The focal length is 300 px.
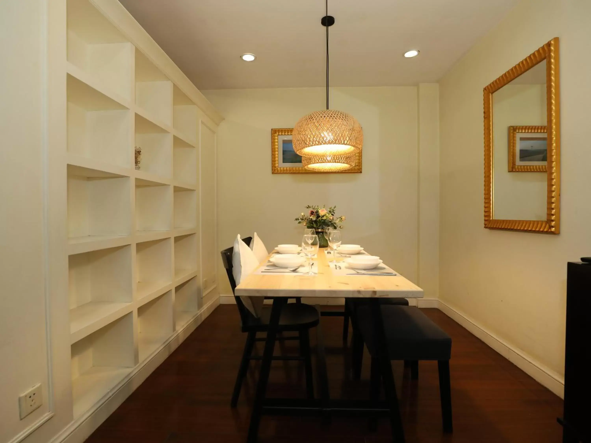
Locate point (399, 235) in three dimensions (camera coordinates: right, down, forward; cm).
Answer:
(124, 17, 362)

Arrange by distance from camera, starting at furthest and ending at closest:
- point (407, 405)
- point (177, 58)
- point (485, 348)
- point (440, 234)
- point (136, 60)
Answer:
point (440, 234), point (177, 58), point (485, 348), point (136, 60), point (407, 405)

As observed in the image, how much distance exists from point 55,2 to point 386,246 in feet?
11.1

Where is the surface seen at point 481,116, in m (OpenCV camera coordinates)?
(1.64, -0.93, 2.69)

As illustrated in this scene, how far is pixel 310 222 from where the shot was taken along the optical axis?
8.94 ft

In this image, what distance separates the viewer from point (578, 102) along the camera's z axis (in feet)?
5.59

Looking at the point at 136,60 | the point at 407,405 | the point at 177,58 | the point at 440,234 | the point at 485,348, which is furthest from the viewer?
the point at 440,234

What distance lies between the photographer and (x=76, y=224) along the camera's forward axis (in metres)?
1.91

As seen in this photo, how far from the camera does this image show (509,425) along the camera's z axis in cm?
158

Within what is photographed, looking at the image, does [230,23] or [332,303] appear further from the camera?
[332,303]

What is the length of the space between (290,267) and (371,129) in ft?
8.20

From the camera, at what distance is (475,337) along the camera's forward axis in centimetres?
271

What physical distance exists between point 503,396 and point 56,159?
106 inches

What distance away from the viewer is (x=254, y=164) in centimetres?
370

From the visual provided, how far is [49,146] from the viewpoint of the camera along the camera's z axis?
1291 mm

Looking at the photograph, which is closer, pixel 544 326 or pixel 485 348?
pixel 544 326

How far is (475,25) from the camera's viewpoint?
2.45 metres

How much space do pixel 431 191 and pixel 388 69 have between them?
1.42 meters

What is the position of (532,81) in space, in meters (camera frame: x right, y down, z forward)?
(1.59, -0.94, 2.04)

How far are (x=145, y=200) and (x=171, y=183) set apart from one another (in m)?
0.28

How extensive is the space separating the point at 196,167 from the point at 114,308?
164 cm

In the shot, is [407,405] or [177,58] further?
[177,58]

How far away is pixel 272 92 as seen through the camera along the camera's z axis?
12.0 ft
